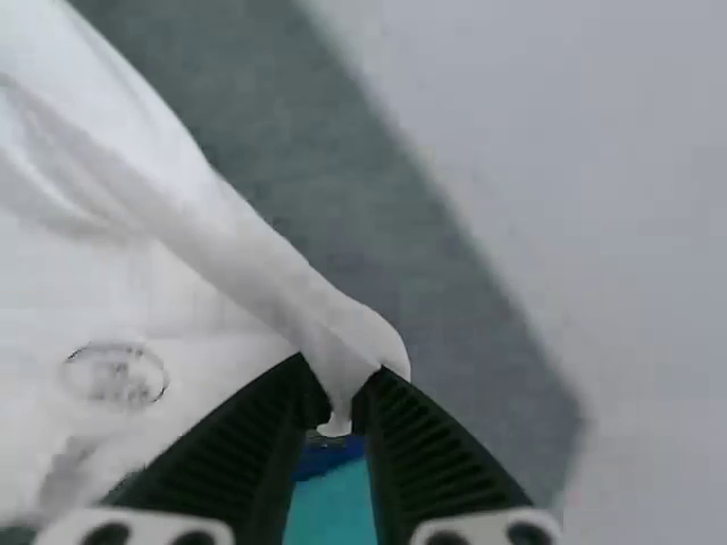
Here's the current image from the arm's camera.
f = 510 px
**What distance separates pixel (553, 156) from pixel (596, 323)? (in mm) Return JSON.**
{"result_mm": 188}

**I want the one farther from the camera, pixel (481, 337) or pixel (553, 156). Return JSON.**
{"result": "pixel (481, 337)"}

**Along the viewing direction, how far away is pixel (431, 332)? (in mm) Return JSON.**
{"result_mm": 485}

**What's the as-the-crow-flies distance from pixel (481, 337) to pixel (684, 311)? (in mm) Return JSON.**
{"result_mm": 181}

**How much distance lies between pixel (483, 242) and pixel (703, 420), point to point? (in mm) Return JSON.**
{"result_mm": 275}

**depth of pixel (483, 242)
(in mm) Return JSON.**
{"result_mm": 545}

